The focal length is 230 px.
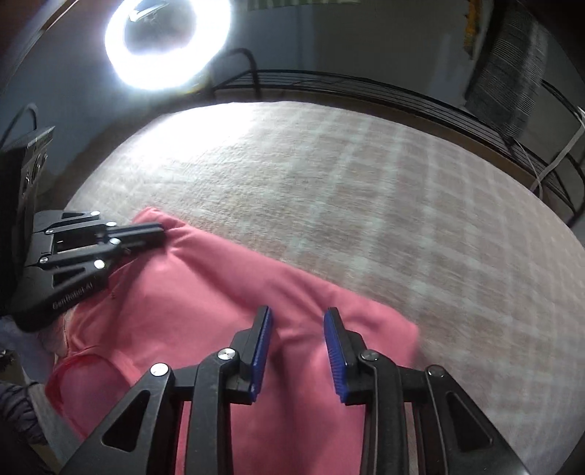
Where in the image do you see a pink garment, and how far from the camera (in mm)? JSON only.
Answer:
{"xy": [205, 299], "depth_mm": 149}

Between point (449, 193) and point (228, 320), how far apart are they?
247 millimetres

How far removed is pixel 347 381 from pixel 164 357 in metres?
0.124

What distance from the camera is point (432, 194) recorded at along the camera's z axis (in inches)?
7.85

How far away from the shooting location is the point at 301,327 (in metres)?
0.134

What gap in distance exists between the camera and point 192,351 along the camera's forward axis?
0.421 ft

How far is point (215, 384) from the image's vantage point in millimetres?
64

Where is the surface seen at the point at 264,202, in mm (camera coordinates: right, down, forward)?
(-26, -44, 209)

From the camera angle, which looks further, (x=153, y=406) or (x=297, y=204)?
(x=297, y=204)

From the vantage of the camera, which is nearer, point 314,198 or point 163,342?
point 163,342

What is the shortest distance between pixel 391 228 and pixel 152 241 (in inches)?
8.34

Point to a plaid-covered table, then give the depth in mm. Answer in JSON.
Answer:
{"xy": [365, 201], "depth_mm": 199}

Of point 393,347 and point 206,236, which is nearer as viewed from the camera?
point 393,347

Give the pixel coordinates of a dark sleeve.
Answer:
[18, 413]

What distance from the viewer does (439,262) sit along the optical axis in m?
0.159

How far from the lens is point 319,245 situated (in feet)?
0.580

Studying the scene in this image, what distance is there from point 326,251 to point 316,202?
54 mm

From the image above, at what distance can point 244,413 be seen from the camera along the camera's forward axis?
0.106 metres

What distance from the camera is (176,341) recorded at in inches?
5.21

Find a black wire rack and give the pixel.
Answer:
(365,84)

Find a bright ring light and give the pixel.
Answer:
(153, 82)

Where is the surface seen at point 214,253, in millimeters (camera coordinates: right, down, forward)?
(-59, 3, 165)
